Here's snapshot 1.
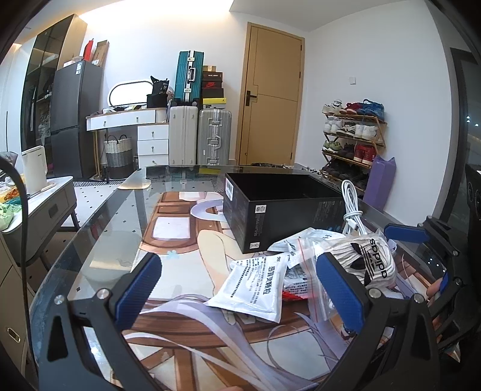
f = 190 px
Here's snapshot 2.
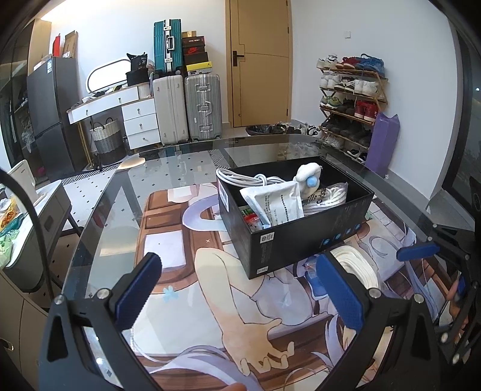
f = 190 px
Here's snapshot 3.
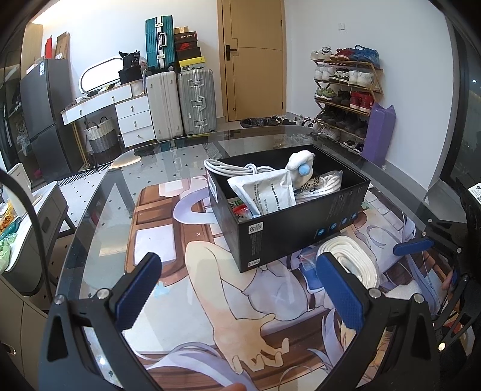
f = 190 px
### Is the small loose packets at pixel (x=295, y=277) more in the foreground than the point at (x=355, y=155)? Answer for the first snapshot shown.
Yep

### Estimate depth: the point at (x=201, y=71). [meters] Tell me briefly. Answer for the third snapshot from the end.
From the lens, the point at (x=201, y=71) is about 1.58m away.

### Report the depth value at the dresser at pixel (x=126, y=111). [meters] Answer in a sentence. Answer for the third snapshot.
The image puts the dresser at pixel (x=126, y=111) at a depth of 1.40m.

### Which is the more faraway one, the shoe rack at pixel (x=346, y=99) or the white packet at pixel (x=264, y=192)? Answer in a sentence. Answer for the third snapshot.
Of the shoe rack at pixel (x=346, y=99) and the white packet at pixel (x=264, y=192), the camera is farther from the shoe rack.

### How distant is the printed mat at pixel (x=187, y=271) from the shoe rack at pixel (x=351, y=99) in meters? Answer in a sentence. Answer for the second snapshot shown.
The segment joining the shoe rack at pixel (x=351, y=99) and the printed mat at pixel (x=187, y=271) has a length of 1.86m.

